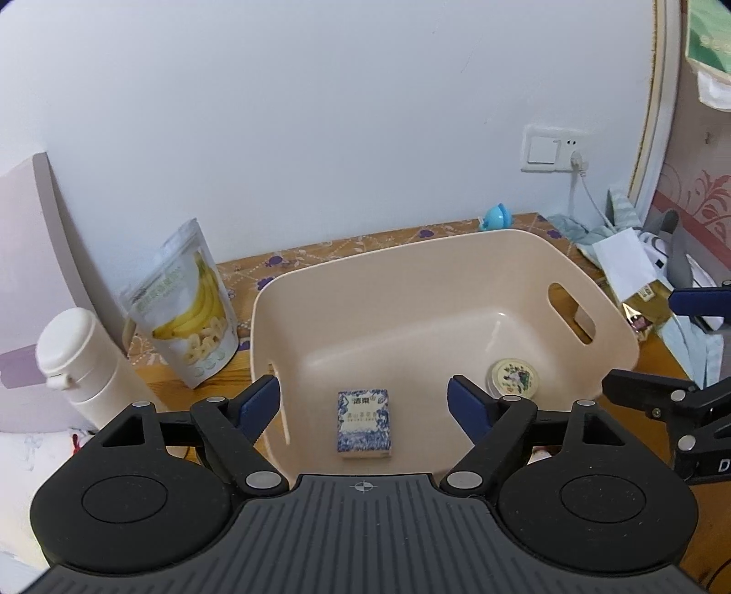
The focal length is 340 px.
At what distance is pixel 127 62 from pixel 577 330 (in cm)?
70.1

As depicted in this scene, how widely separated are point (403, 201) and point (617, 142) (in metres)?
0.541

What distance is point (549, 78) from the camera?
43.9cm

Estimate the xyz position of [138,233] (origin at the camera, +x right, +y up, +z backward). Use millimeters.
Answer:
(-365, 106, -458)

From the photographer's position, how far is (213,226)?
491 millimetres

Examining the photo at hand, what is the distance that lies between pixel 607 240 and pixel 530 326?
0.537 feet

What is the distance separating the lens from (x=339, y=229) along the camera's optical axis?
0.554 m

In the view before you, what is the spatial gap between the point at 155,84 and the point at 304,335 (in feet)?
1.289

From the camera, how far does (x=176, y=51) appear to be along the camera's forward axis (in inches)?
12.10

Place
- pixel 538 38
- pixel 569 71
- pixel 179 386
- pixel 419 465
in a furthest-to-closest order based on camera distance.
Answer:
1. pixel 569 71
2. pixel 538 38
3. pixel 179 386
4. pixel 419 465

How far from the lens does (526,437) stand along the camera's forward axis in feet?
0.265

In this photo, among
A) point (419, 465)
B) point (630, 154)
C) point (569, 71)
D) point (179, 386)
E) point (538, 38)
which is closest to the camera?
point (419, 465)

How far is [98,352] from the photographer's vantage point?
0.616ft

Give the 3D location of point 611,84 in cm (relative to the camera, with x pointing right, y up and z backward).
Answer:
(50.7, 43.8, -45.1)

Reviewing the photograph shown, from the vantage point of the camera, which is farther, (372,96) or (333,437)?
(372,96)

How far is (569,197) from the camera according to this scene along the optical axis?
620 millimetres

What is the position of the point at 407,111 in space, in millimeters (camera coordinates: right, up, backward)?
(65, 277, -448)

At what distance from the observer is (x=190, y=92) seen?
35.2cm

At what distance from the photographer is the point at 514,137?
1.660 ft

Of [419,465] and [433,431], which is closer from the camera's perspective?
[419,465]

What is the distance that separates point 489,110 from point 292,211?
363 mm

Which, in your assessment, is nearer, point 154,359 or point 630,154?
point 154,359

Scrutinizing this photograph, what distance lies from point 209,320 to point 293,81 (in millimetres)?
327
